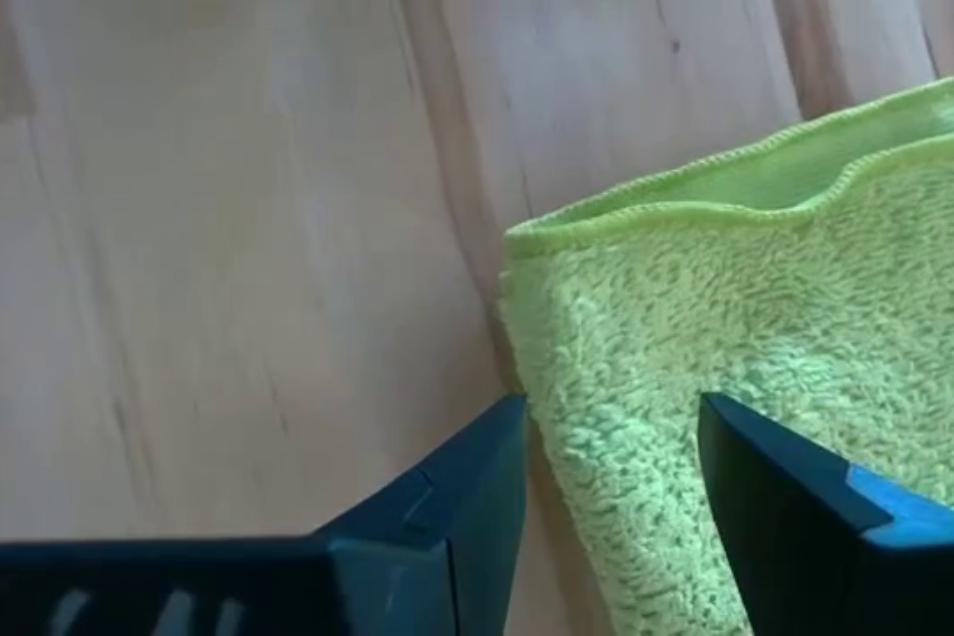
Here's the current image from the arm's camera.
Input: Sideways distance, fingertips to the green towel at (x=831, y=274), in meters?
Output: 0.057 meters to the right, more or less.
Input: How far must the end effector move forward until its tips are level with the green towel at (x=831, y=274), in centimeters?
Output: 4.1 centimeters or so.
